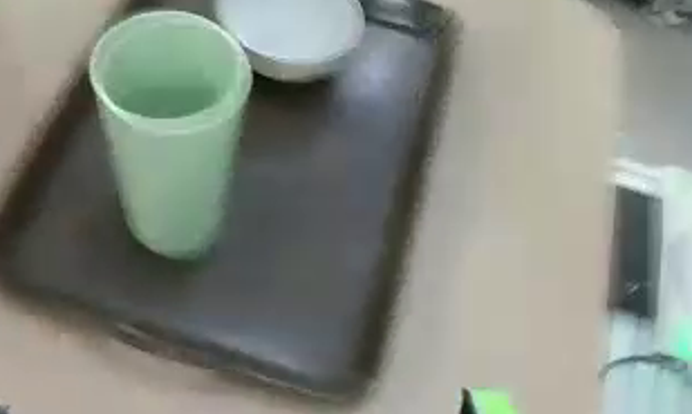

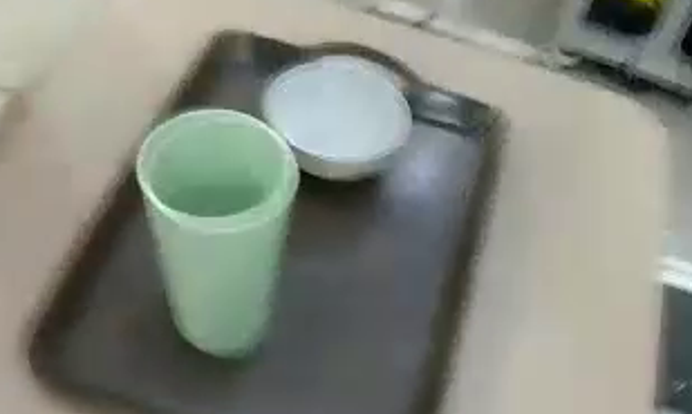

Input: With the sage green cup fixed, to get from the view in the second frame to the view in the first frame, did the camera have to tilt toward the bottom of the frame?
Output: Yes
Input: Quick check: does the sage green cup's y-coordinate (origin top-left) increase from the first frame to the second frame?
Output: Yes
